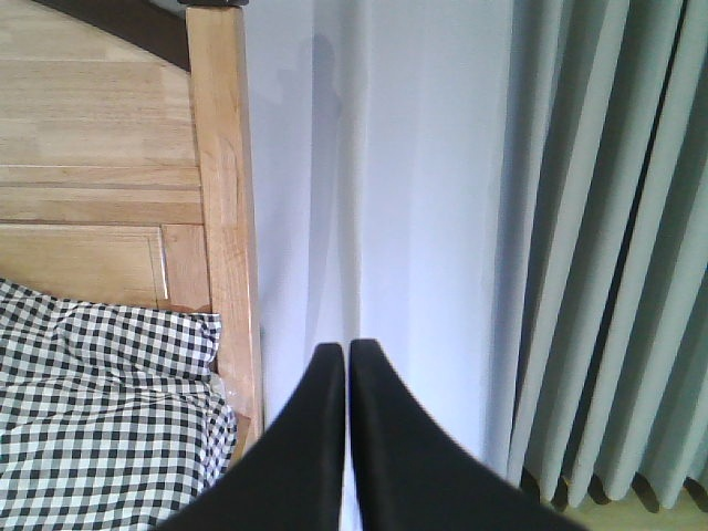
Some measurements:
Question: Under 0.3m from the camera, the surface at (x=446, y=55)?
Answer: No

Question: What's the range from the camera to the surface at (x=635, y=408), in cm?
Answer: 115.0

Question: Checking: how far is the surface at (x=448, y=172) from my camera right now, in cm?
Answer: 88.0

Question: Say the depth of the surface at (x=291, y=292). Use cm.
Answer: 96.3

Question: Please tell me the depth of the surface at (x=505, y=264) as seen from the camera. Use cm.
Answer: 102.0

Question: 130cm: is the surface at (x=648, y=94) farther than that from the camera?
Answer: No

